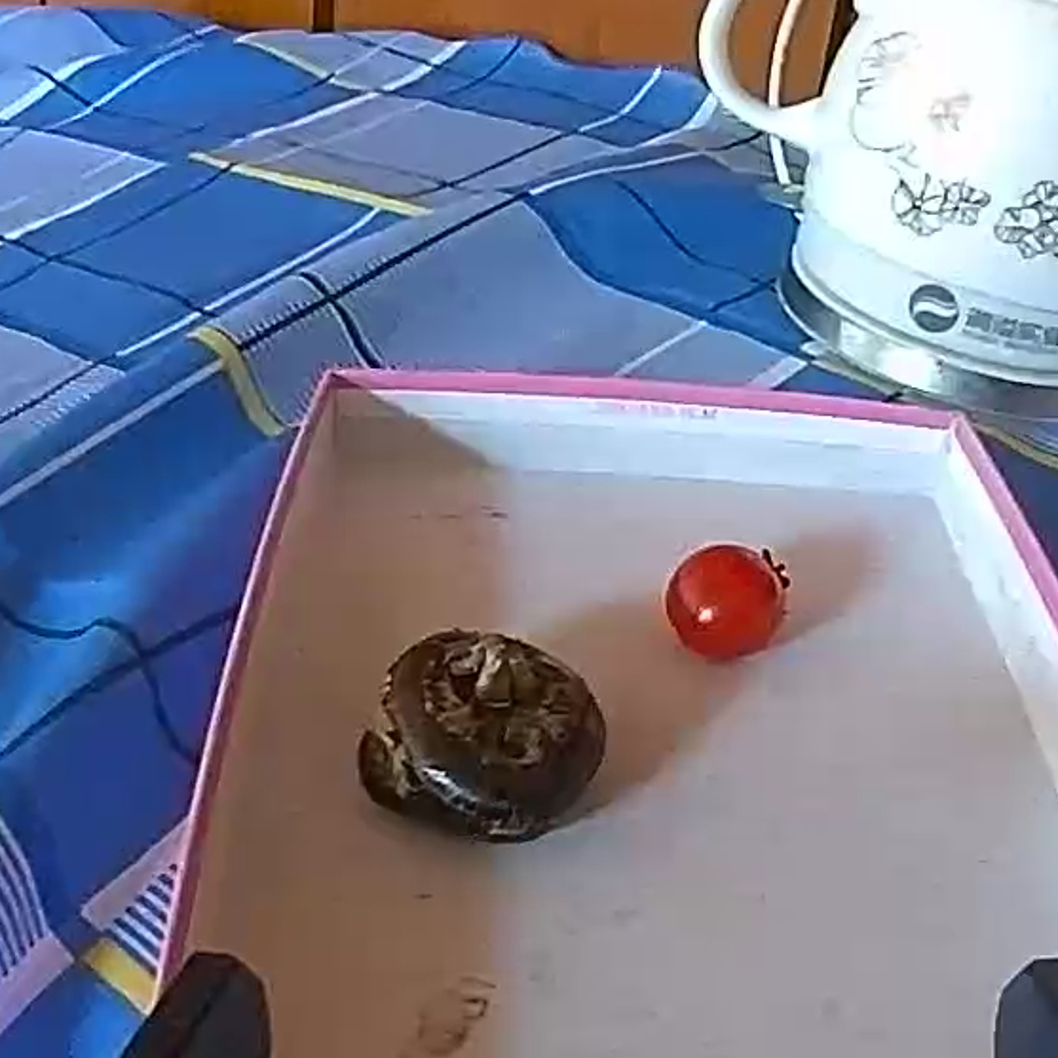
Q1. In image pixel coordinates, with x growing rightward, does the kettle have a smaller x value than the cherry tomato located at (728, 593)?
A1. no

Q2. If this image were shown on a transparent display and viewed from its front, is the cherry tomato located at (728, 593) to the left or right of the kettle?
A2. left

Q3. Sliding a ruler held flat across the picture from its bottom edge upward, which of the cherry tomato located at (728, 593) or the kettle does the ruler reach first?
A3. the cherry tomato

